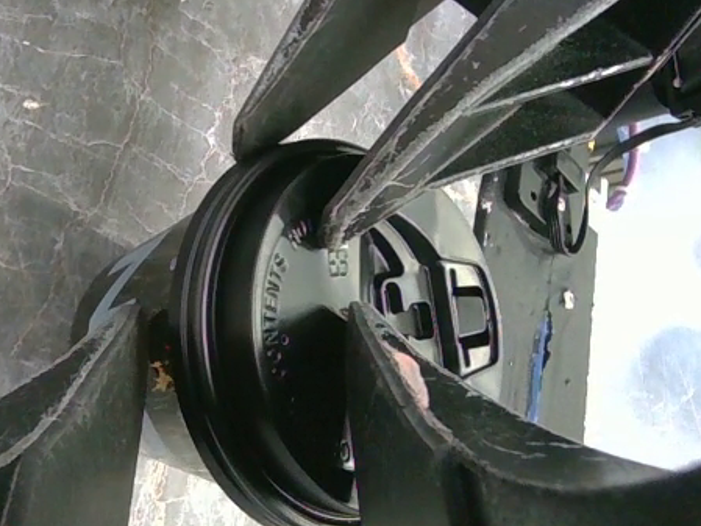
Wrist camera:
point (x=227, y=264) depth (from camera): 12.8 centimeters
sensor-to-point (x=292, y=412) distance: 12.9 centimeters
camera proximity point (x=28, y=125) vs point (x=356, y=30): point (x=356, y=30)
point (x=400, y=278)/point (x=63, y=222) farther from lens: point (x=63, y=222)
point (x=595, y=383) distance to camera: 43.6 centimeters
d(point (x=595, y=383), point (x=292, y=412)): 34.8 centimeters
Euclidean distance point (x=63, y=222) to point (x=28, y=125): 3.2 centimeters
